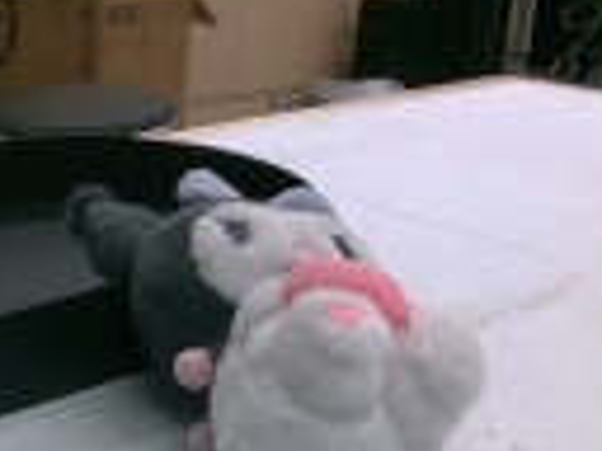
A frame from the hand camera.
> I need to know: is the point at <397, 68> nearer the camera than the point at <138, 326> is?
No.
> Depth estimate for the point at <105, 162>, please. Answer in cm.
Looks like 43.5 cm.
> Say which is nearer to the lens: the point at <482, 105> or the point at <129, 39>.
The point at <482, 105> sits closer.
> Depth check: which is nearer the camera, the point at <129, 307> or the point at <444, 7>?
The point at <129, 307> is nearer the lens.
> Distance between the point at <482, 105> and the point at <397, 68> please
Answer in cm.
approx 269.9 cm
